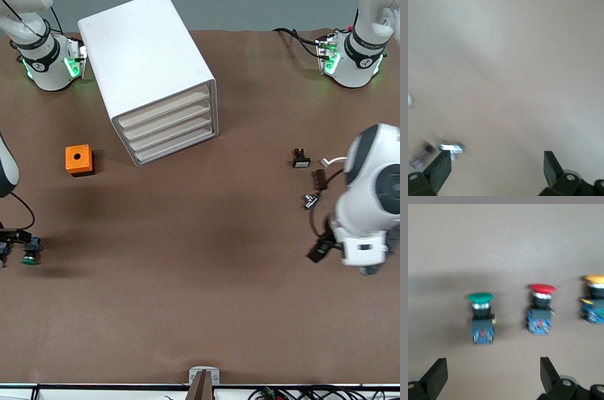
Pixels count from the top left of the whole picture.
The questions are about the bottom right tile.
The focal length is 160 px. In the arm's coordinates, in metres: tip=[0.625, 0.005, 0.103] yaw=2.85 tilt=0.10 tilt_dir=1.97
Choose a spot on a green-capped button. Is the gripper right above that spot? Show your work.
Green-capped button: pixel (481, 318)
Where the gripper would land: (493, 331)
Error right in the picture: about -0.017 m
Error up in the picture: about 0.020 m
Picture right, in the arm's axes = (cos(yaw), sin(yaw)) = (cos(2.85), sin(2.85)) = (-0.958, 0.287)
Picture up, in the arm's axes = (-sin(yaw), cos(yaw)) = (-0.287, -0.958)
Move = error right * picture right + error up * picture up = -0.017 * (-0.958, 0.287) + 0.020 * (-0.287, -0.958) = (0.011, -0.024) m
New position = tip + move = (0.625, 0.005) + (0.011, -0.024) = (0.636, -0.019) m
Length of the move = sqrt(0.011^2 + (-0.024)^2) = 0.026 m
Lined up (within 0.02 m)? 0.026 >= 0.02, so no
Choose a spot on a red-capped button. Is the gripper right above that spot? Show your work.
Red-capped button: pixel (540, 312)
Where the gripper would land: (493, 331)
Error right in the picture: about 0.074 m
Error up in the picture: about 0.028 m
Picture right, in the arm's axes = (cos(yaw), sin(yaw)) = (cos(2.85), sin(2.85)) = (-0.958, 0.287)
Picture up, in the arm's axes = (-sin(yaw), cos(yaw)) = (-0.287, -0.958)
Move = error right * picture right + error up * picture up = 0.074 * (-0.958, 0.287) + 0.028 * (-0.287, -0.958) = (-0.079, -0.006) m
New position = tip + move = (0.625, 0.005) + (-0.079, -0.006) = (0.546, -0.001) m
Length of the move = sqrt((-0.079)^2 + (-0.006)^2) = 0.079 m
Lined up (within 0.02 m)? 0.079 >= 0.02, so no
